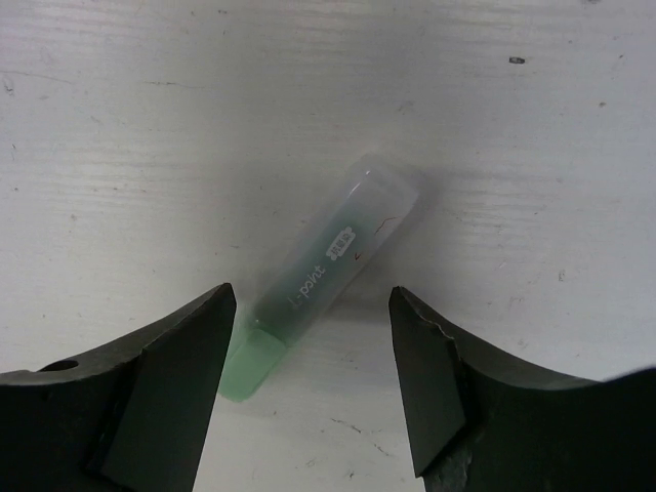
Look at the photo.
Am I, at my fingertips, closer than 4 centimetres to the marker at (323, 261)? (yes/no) Yes
